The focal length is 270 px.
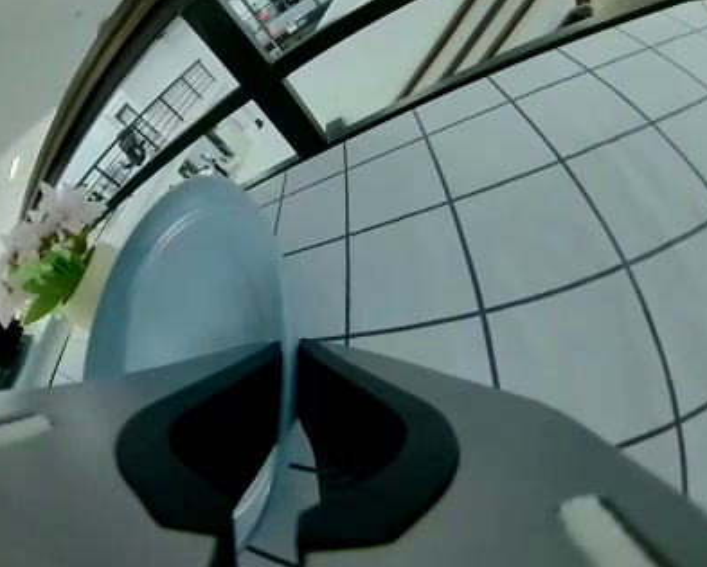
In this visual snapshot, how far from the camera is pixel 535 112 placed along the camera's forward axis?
0.146 metres

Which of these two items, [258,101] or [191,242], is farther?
[258,101]

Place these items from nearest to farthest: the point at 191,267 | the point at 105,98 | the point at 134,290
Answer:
the point at 191,267 < the point at 134,290 < the point at 105,98

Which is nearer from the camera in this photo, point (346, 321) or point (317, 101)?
point (346, 321)

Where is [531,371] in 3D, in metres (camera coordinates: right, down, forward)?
(0.073, 0.039, 0.108)

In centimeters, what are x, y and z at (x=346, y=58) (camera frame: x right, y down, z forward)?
(1.0, -139.6, 134.0)

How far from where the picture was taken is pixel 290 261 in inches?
7.73

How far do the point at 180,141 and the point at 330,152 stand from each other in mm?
377

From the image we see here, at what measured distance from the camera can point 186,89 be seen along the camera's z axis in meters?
4.236

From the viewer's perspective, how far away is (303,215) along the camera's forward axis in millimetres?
212

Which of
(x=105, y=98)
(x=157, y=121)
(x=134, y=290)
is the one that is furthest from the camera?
(x=157, y=121)

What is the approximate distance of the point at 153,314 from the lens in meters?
0.181

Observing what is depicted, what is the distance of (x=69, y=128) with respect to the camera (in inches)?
11.73

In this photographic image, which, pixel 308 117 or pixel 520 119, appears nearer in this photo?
pixel 520 119

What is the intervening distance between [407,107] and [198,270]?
418mm

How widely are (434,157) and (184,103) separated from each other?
661.2 cm

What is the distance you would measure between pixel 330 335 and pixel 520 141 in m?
0.165

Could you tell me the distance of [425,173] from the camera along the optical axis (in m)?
0.172

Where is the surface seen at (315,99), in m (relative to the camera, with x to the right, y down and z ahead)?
(-0.230, -1.273, 1.597)

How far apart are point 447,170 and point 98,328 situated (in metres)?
0.304

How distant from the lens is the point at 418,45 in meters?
1.285

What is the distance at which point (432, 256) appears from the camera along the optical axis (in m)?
0.149
